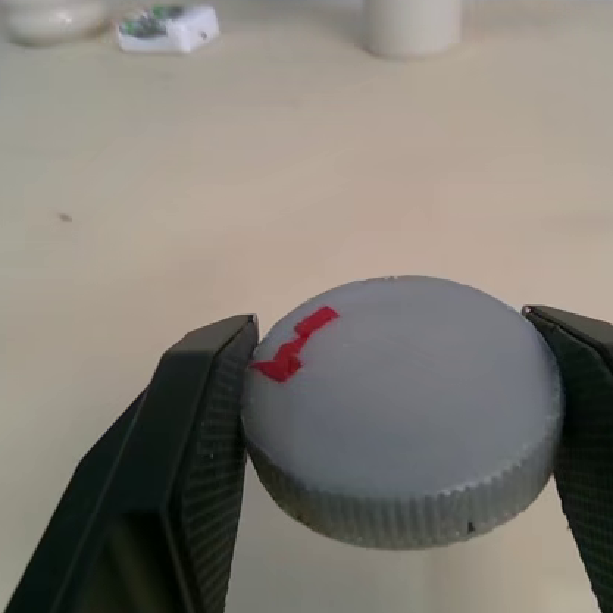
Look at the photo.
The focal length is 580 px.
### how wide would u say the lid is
Probably around 4.4 centimeters.

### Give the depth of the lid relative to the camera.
Close to 7.8 centimeters.

